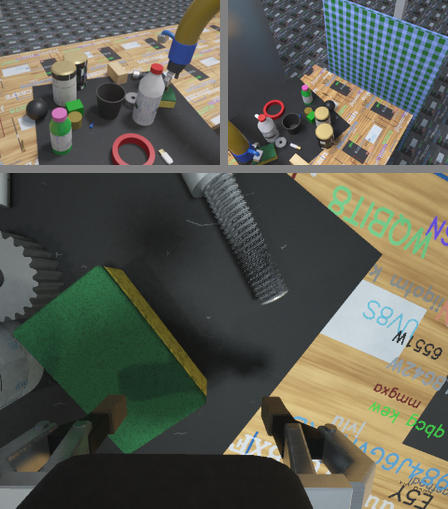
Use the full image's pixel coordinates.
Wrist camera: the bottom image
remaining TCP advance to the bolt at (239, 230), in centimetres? 2.5cm
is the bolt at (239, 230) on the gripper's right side yes
